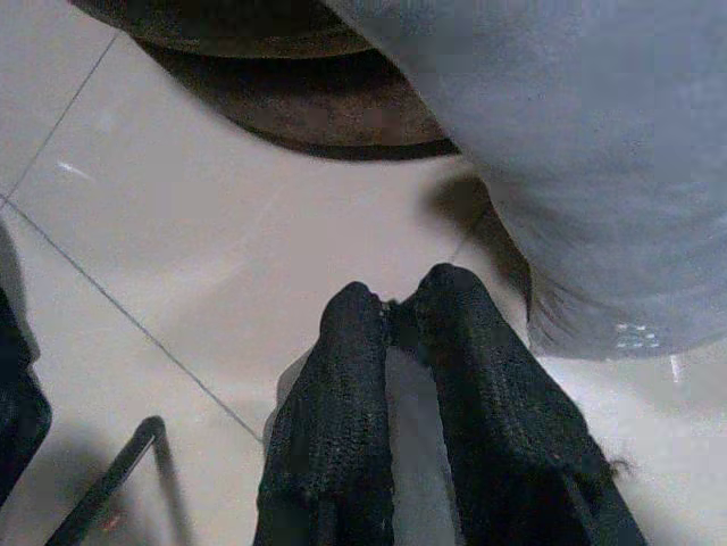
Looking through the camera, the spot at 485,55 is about 0.118 meters away.
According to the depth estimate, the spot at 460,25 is 0.112 meters from the camera.
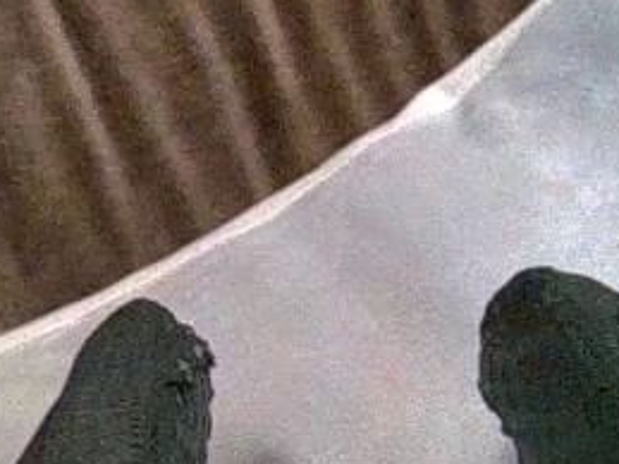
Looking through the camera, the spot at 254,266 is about 0.197 meters away.
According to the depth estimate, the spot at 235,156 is 0.483 meters from the camera.
